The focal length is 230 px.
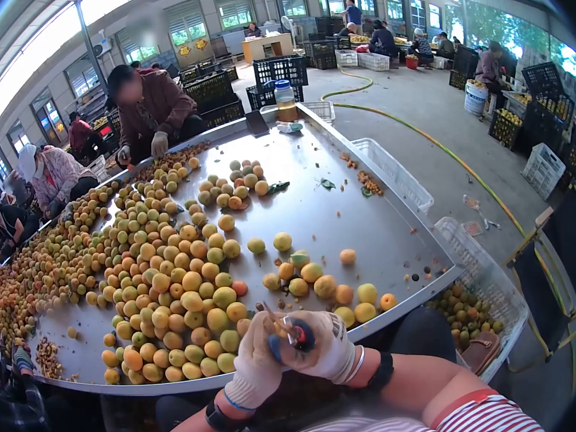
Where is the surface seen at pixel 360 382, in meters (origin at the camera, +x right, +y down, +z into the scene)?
(0.104, 0.232, 0.239)

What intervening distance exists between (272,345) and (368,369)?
14.2 centimetres

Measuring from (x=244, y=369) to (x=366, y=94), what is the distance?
7.743ft

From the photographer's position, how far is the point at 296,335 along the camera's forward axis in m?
0.230

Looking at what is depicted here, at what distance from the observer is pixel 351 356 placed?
10.13 inches

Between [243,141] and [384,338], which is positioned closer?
[384,338]

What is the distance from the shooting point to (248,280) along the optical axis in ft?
1.733

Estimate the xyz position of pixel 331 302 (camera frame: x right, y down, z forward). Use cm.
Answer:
(9.4, 18.4, 45.0)

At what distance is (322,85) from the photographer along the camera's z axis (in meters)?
2.234

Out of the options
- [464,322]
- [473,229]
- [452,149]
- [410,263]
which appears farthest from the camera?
[452,149]

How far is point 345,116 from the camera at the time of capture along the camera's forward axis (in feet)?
5.534

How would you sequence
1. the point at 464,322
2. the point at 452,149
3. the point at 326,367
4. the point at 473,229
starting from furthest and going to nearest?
1. the point at 452,149
2. the point at 473,229
3. the point at 464,322
4. the point at 326,367

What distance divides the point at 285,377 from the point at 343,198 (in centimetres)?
53.2

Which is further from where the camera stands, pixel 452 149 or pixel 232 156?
pixel 452 149

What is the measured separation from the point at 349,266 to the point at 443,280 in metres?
0.226

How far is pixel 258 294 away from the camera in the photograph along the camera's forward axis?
49.3 centimetres

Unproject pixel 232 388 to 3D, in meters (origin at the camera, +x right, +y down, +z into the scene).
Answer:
(-0.071, 0.228, 0.227)

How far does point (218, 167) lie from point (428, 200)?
81.9 centimetres

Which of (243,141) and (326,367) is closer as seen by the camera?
(326,367)

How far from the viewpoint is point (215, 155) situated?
923mm

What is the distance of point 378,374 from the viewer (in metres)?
0.237

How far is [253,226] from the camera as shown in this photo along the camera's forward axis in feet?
2.111

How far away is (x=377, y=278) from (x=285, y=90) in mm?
848
